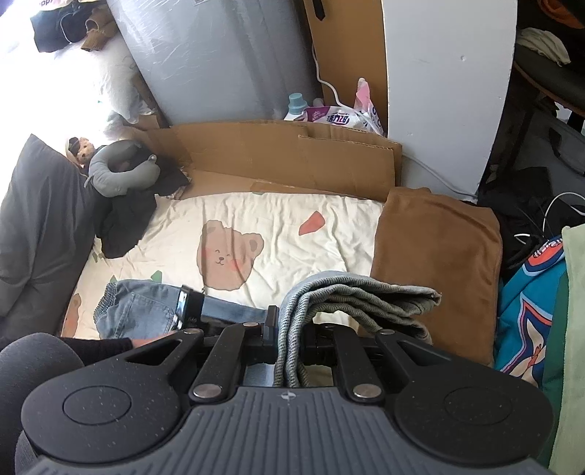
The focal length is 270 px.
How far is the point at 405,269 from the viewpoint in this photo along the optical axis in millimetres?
478

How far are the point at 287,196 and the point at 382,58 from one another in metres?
0.512

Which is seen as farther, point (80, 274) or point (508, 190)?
point (80, 274)

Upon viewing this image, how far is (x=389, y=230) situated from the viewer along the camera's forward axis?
0.508 meters

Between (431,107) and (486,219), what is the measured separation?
0.259 m

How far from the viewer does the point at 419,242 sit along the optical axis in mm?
484

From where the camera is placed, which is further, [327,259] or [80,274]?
[80,274]

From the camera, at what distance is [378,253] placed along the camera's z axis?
19.84 inches

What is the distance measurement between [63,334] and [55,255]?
0.294 metres

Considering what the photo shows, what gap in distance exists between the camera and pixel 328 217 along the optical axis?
70.6cm

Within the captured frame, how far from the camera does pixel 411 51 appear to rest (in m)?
0.359

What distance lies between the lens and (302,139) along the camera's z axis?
2.071 feet

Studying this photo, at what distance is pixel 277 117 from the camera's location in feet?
2.403

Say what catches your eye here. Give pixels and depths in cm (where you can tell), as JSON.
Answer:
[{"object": "legs", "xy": [369, 292]}, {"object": "brown folded garment", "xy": [435, 256], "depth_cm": 46.8}, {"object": "jeans", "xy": [135, 309], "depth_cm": 67.3}, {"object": "bed sheet", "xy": [278, 223], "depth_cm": 74.1}]

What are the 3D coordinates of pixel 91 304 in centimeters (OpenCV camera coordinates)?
(-66.1, 18.0, 74.9)

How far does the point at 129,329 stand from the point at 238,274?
1.167 feet

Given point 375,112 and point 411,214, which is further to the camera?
point 375,112

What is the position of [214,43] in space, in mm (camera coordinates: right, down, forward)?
(-188, -530, 539)
